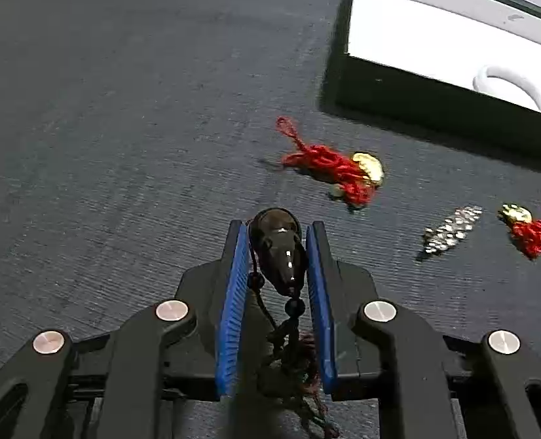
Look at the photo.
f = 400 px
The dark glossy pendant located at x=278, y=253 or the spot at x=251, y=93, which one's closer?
dark glossy pendant located at x=278, y=253

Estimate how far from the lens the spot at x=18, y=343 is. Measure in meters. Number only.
0.134

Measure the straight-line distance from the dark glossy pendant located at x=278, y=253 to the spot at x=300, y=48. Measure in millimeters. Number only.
201

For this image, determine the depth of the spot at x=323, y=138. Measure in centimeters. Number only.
21.7

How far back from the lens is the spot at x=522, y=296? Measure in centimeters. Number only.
17.0

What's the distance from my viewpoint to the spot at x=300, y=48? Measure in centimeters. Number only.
26.7

